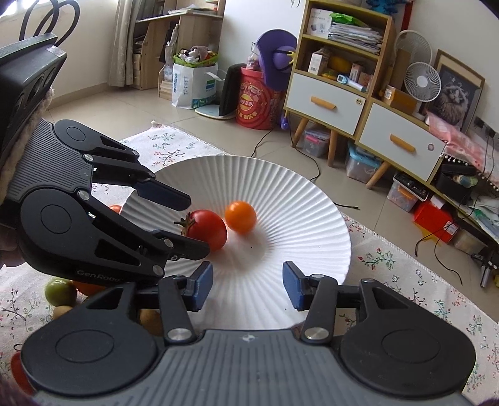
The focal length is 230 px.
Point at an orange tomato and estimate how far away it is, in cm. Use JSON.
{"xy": [239, 213], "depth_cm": 21.7}
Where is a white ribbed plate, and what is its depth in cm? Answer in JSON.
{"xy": [300, 227], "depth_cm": 22.4}
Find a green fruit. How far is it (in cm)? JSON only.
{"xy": [61, 292], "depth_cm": 13.3}
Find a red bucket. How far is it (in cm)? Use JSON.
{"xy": [259, 107], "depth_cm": 117.4}
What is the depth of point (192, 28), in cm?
119.3
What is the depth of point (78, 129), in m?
0.134
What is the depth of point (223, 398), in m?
0.032
